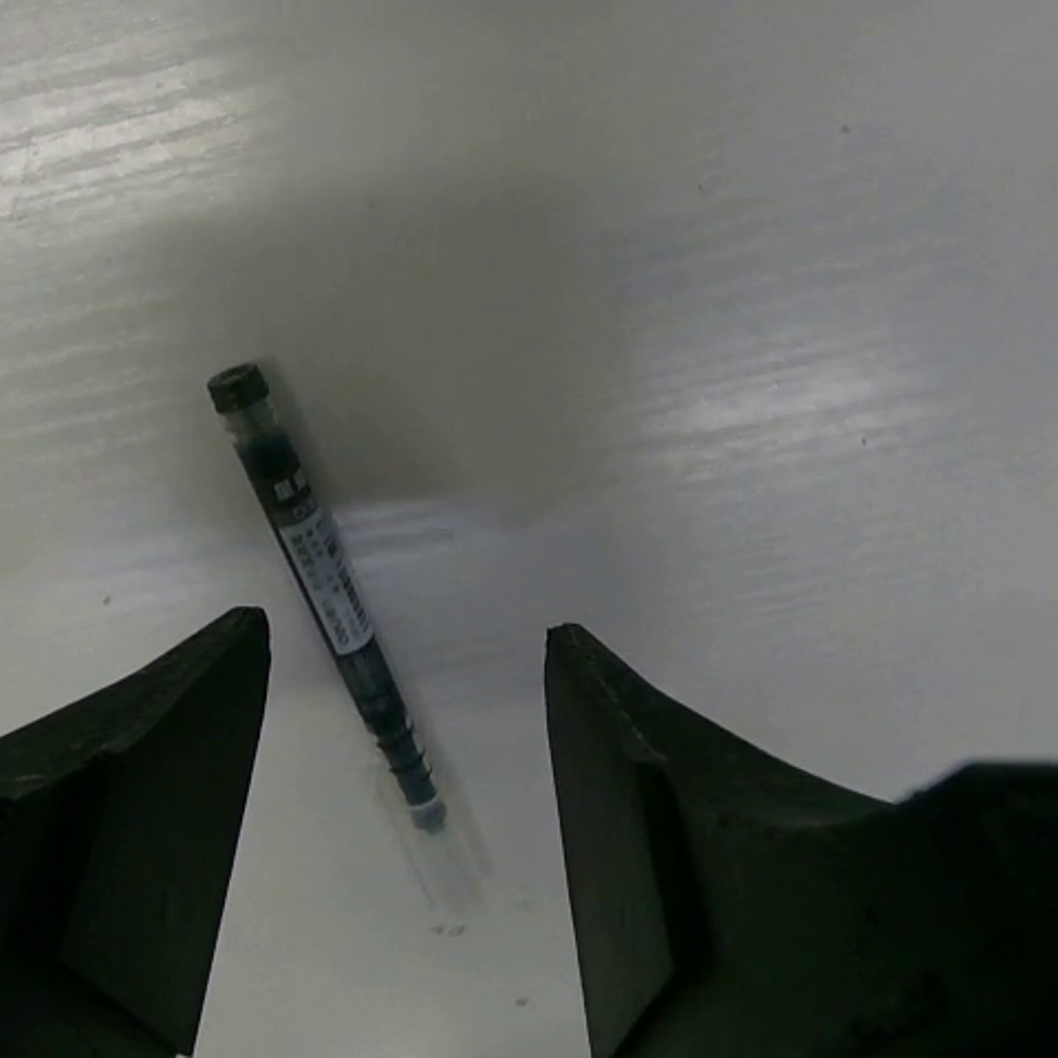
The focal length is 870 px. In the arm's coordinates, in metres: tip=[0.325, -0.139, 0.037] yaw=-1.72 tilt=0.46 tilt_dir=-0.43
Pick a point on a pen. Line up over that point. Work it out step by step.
Pen: pixel (322, 578)
Spot straight below the gripper: (390, 570)
Offset right in the picture ≈ -0.013 m
Offset up in the picture ≈ 0.001 m
Picture right, in the arm's axes = (cos(yaw), sin(yaw)) = (cos(-1.72), sin(-1.72)) = (-0.149, -0.989)
Picture up, in the arm's axes = (-sin(yaw), cos(yaw)) = (0.989, -0.149)
Move = offset right * picture right + offset up * picture up = -0.013 * (-0.149, -0.989) + 0.001 * (0.989, -0.149) = (0.003, 0.013) m
Target = tip + move = (0.325, -0.139) + (0.003, 0.013) = (0.328, -0.126) m
Length of the move = sqrt(0.003^2 + 0.013^2) = 0.013 m
Lined up before moving (within 0.02 m)? 0.013 < 0.02, so yes
